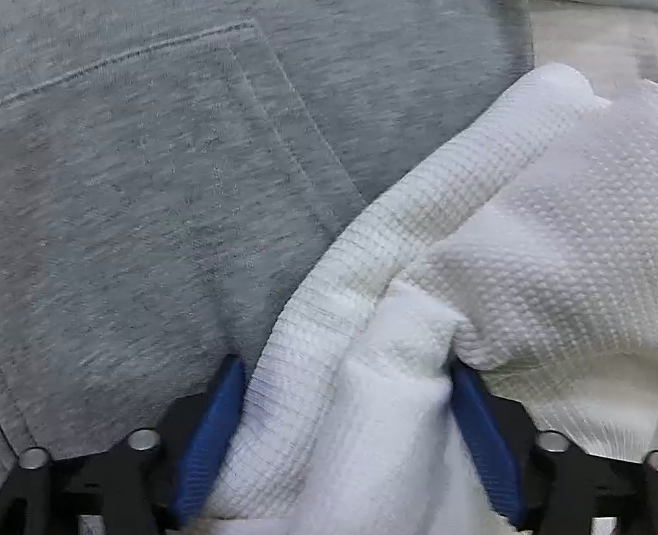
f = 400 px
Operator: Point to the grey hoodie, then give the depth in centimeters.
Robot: (120,133), 10.2 cm
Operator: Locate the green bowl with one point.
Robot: not in this picture
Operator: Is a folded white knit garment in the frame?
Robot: yes
